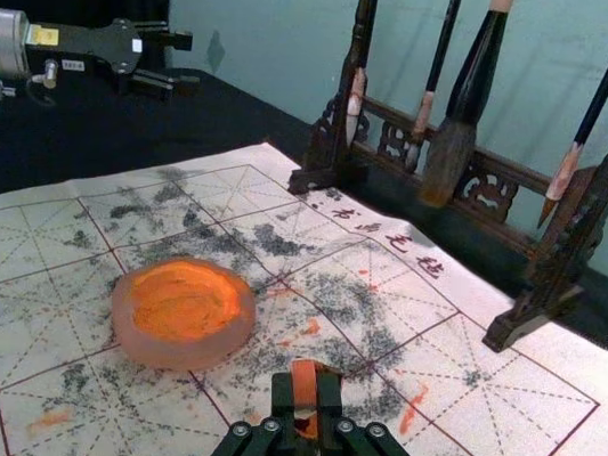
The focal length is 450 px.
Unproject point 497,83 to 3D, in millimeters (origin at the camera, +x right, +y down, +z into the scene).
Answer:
(191, -142, 454)

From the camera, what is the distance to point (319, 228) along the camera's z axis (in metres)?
0.425

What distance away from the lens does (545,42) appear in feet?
1.357

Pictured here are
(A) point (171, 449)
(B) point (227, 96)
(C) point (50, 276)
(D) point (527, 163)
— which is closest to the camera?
(A) point (171, 449)

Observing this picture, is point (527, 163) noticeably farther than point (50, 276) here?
Yes

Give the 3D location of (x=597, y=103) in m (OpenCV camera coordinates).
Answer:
(0.168, -0.071, 0.265)

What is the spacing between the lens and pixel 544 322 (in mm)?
335

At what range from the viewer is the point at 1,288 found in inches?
12.02

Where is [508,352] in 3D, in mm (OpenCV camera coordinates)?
(139, 86, 310)

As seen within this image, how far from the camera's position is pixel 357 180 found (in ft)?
1.693

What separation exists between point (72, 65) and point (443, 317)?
0.375 metres

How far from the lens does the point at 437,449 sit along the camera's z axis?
24.1 centimetres

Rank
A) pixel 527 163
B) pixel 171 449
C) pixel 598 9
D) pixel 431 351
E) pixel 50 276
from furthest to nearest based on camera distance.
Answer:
1. pixel 527 163
2. pixel 598 9
3. pixel 50 276
4. pixel 431 351
5. pixel 171 449

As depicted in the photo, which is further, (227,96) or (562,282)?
(227,96)

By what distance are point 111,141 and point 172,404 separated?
39.4 cm

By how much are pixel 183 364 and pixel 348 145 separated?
0.278 meters

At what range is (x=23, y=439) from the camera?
21.5 centimetres

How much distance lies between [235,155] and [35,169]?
219mm

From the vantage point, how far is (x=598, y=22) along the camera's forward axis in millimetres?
381

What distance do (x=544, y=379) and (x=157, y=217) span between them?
33.1cm

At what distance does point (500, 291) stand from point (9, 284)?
0.375m

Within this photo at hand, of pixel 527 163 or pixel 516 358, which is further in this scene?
pixel 527 163

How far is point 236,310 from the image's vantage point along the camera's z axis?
29.3 cm
